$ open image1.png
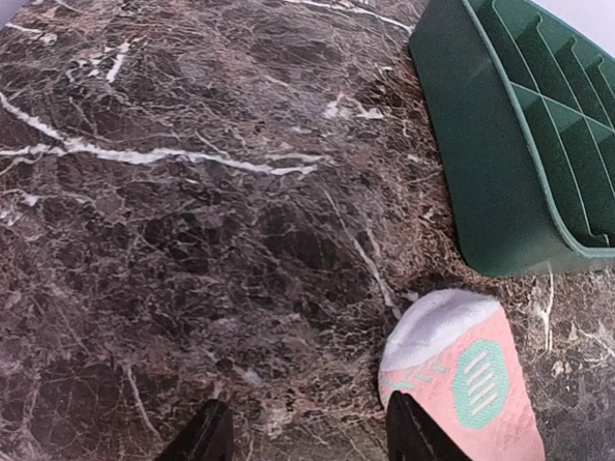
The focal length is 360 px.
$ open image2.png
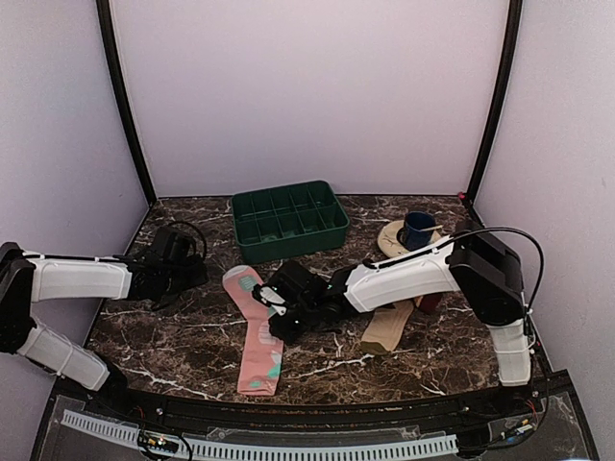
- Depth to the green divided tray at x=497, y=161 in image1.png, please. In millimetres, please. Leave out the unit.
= 172
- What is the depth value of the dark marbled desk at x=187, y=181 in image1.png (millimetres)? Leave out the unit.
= 182
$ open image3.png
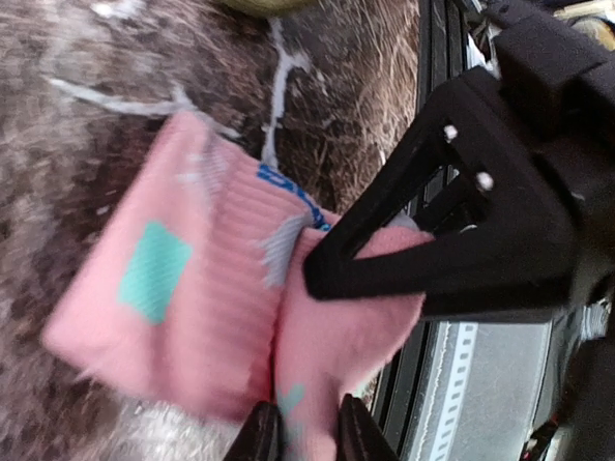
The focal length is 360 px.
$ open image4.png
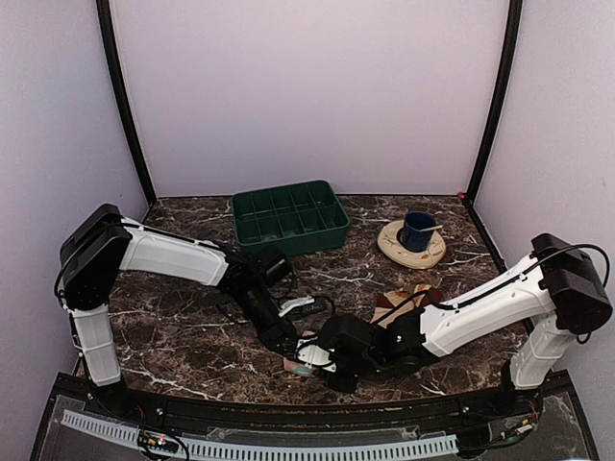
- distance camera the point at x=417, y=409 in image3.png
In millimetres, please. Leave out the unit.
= 209
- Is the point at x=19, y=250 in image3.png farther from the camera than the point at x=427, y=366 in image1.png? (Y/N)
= N
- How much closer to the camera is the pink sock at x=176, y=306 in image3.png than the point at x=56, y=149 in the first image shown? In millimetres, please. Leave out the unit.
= 82
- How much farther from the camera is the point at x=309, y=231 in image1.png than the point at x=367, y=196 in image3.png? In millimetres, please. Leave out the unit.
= 86
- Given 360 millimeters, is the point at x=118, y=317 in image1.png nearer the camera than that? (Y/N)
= Y
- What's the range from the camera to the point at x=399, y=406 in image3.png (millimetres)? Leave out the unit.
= 195
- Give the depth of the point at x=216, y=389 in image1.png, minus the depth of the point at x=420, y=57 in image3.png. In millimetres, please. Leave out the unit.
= -69
